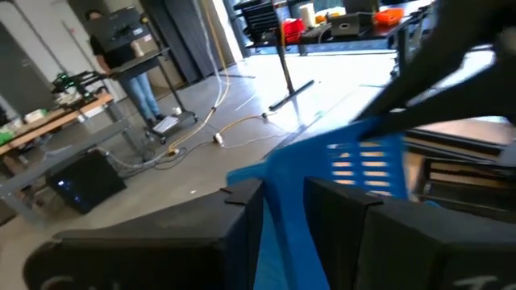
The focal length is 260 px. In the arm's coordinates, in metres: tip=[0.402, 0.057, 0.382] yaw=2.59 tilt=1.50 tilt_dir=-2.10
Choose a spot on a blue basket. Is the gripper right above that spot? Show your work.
Blue basket: pixel (364, 166)
Going straight down, the gripper lands at: (284, 194)
Error right in the picture ≈ 0.047 m
Error up in the picture ≈ 0.047 m
Picture right, in the arm's axes = (cos(yaw), sin(yaw)) = (cos(2.59), sin(2.59)) = (-0.852, 0.524)
Picture up, in the arm's axes = (-sin(yaw), cos(yaw)) = (-0.524, -0.852)
Move = error right × picture right + error up × picture up = 0.047 × (-0.852, 0.524) + 0.047 × (-0.524, -0.852) = (-0.065, -0.015) m
New position = tip + move = (0.402, 0.057) + (-0.065, -0.015) = (0.337, 0.042) m
Distance to move = √((-0.065)² + (-0.015)²) = 0.067 m
Lined up (within 0.02 m)? 0.067 ≥ 0.02, so no
